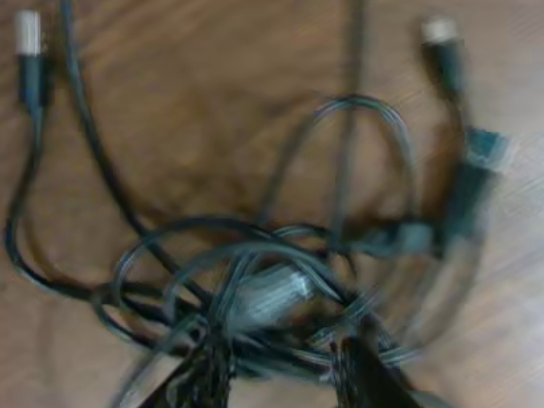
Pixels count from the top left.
Query: Tell me whether the silver-tipped plug seen at [27, 22] is left or right of the end effector. Answer in JSON.
Result: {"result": "left"}
Query: Would the silver-tipped plug seen at [27, 22] remain out ahead of the end effector after it moves 5 inches forward? Answer in JSON.
Result: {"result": false}
